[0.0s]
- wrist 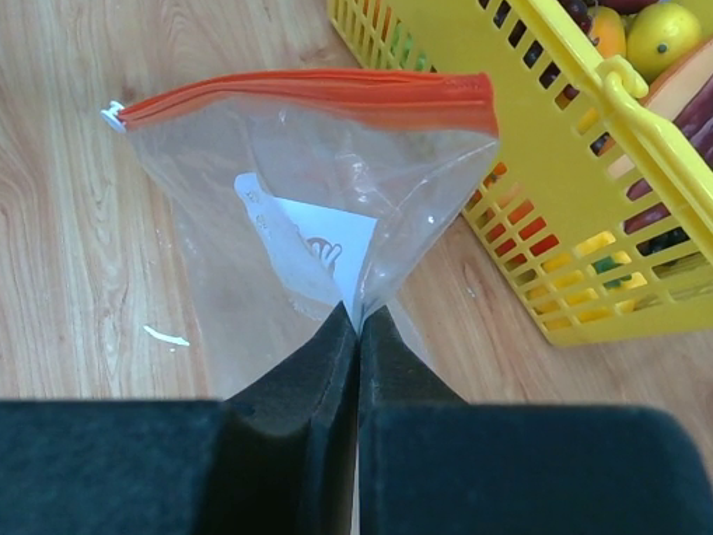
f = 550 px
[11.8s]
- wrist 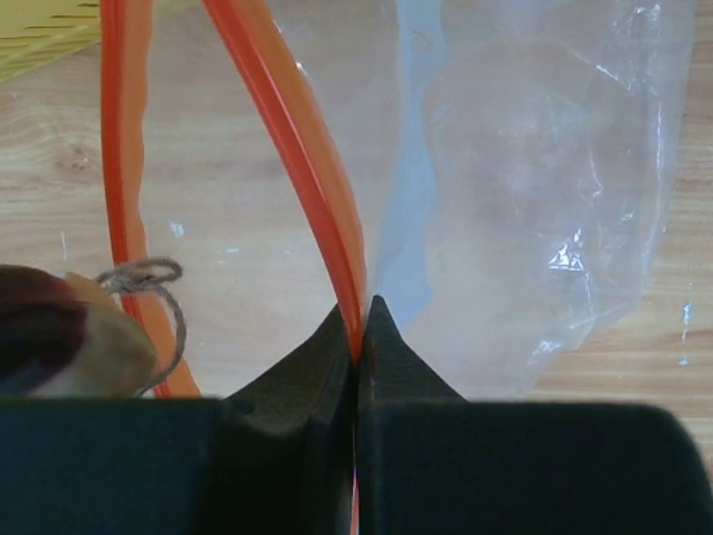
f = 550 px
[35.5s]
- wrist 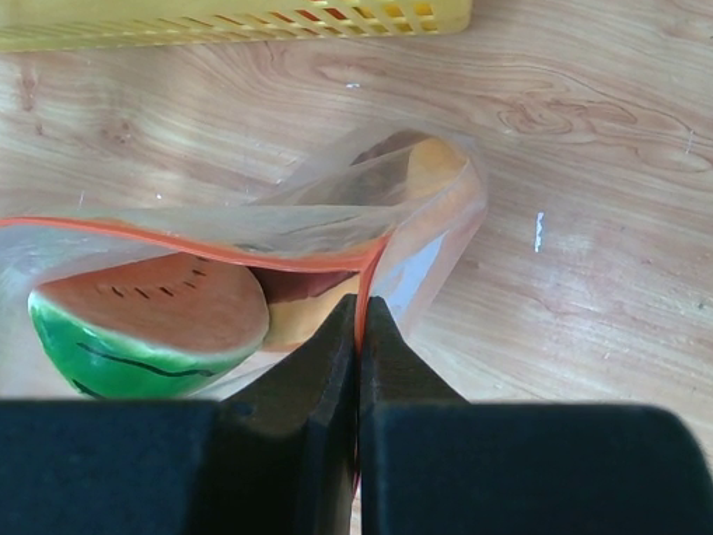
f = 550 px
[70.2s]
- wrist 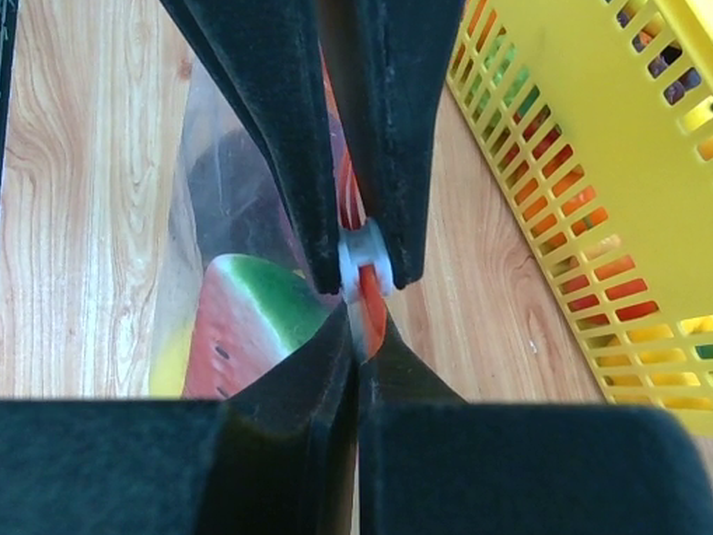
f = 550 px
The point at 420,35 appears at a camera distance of seven centimetres.
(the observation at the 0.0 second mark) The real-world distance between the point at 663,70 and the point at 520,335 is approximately twenty-five centimetres.
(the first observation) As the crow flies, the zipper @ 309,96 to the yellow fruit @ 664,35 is forty centimetres.
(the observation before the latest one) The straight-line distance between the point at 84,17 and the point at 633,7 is thirty-one centimetres.
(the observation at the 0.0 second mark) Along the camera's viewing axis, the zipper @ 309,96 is thirteen centimetres out.
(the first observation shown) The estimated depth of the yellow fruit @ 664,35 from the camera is forty-one centimetres.
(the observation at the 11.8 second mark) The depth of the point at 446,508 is three centimetres.
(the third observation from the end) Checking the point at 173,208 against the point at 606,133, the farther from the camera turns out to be the point at 173,208.
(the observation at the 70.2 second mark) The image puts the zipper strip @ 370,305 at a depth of eleven centimetres.
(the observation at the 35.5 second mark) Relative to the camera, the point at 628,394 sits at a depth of thirty-five centimetres.
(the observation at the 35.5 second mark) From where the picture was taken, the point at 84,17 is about twenty-seven centimetres away.
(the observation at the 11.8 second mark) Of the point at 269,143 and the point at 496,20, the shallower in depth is the point at 496,20.
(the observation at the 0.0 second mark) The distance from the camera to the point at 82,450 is three centimetres.
